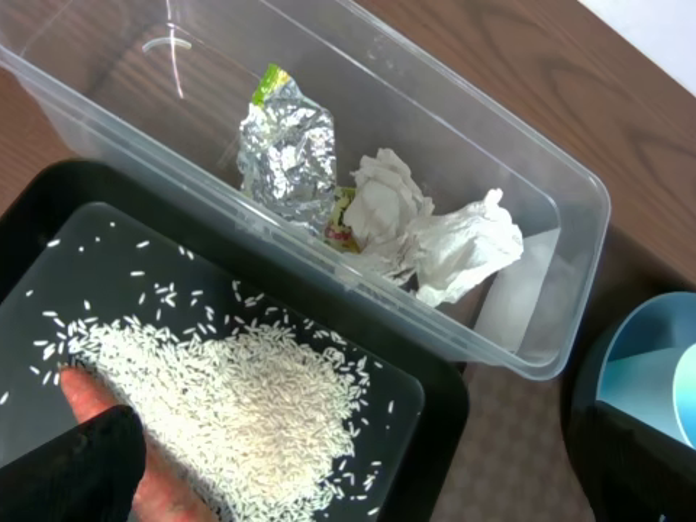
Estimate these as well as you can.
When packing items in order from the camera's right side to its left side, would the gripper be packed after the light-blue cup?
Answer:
yes
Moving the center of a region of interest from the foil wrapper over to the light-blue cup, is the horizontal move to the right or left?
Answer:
right
